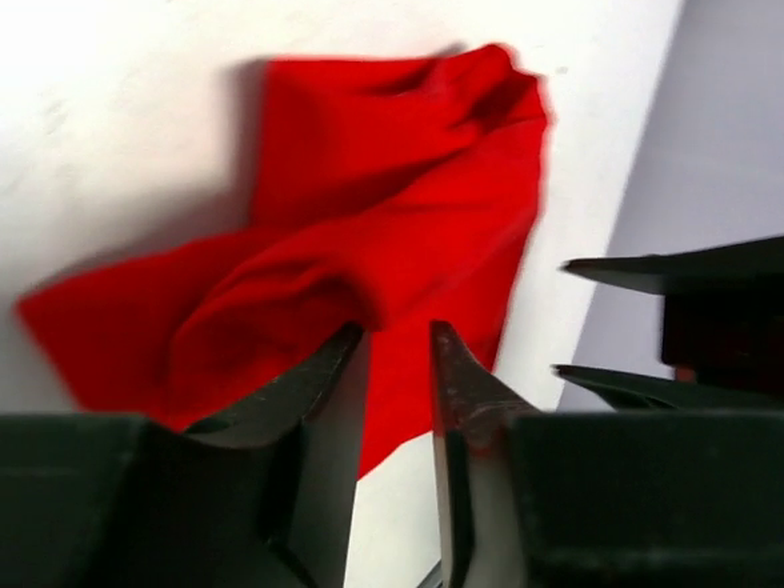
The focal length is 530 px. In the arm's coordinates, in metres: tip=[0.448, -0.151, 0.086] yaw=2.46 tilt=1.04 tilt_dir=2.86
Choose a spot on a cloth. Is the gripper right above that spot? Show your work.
Cloth: at (395, 200)
Going straight down, the gripper lands at: (230, 263)
Offset right in the image ≈ 0.021 m
Offset up in the image ≈ 0.030 m
Image right, in the arm's axes = (cos(yaw), sin(yaw)) = (cos(2.46), sin(2.46)) = (-0.777, 0.630)
Image up, in the arm's axes = (-sin(yaw), cos(yaw)) = (-0.630, -0.777)
Move = offset right × image right + offset up × image up = 0.021 × (-0.777, 0.630) + 0.030 × (-0.630, -0.777) = (-0.035, -0.010) m
Target = tip + move = (0.448, -0.151) + (-0.035, -0.010) = (0.413, -0.161) m
Length of the move = √((-0.035)² + (-0.010)²) = 0.036 m
Lined up (within 0.02 m)? 0.036 ≥ 0.02, so no
